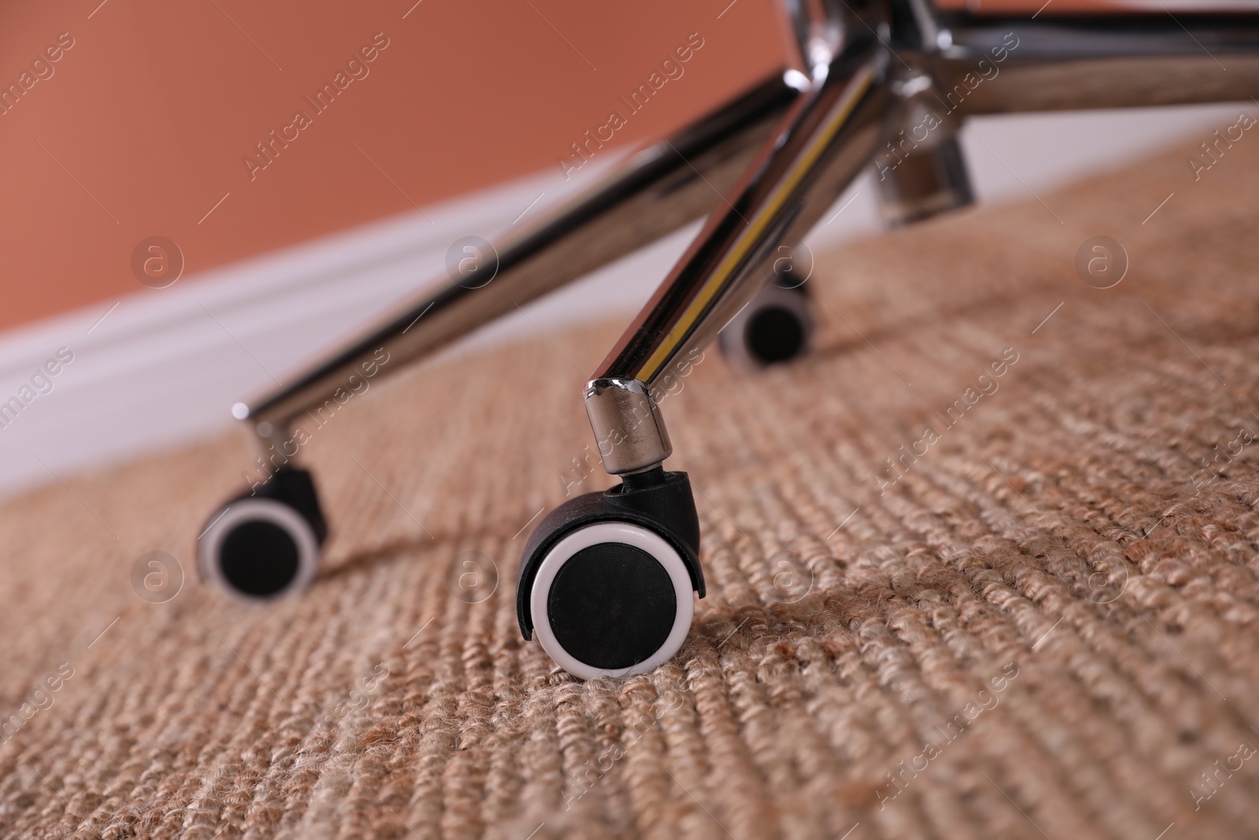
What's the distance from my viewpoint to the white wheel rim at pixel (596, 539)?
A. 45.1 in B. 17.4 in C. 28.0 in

B

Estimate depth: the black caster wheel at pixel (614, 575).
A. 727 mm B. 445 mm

B

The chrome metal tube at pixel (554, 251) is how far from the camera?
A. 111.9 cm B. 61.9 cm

B

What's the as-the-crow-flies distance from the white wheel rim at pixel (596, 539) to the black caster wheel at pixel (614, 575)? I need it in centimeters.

1.2 cm

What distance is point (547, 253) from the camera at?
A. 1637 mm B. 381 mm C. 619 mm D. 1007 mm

C

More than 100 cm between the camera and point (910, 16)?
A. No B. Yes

A

